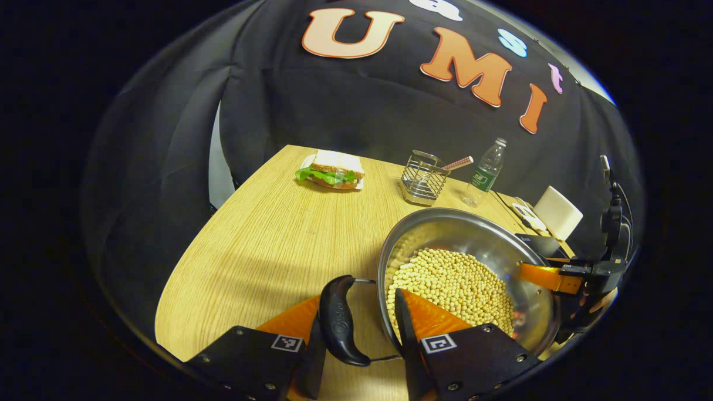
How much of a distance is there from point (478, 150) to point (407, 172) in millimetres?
466

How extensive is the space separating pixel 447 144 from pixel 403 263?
0.610 meters

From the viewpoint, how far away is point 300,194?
33.2 cm

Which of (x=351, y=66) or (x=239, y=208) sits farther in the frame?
(x=351, y=66)

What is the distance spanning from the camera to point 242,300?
0.465ft

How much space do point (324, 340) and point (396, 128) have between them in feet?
2.230

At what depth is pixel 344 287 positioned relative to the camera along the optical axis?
0.369 feet

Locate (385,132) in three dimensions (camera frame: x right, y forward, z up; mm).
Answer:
(102, 627, 278)

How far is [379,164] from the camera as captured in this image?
0.581 metres

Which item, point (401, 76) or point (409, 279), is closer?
point (409, 279)

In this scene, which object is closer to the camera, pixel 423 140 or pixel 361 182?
pixel 361 182

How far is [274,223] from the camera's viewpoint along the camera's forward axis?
0.255 metres

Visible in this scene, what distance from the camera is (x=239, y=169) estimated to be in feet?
2.006

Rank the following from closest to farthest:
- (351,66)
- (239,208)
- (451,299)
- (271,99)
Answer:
1. (451,299)
2. (239,208)
3. (351,66)
4. (271,99)

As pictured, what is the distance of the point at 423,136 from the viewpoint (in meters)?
0.624

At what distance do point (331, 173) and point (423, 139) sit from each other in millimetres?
453

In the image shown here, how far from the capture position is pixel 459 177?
714 millimetres

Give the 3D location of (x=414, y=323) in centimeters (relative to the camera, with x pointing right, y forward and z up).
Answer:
(3.3, 8.1, -7.9)

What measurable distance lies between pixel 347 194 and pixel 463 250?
0.246 meters

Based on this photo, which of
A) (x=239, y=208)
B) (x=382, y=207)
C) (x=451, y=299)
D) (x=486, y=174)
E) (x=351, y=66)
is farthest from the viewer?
(x=351, y=66)

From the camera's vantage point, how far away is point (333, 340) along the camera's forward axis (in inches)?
2.83

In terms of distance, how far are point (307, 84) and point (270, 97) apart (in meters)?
0.150

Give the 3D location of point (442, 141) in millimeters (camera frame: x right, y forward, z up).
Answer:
(326, 629, 256)
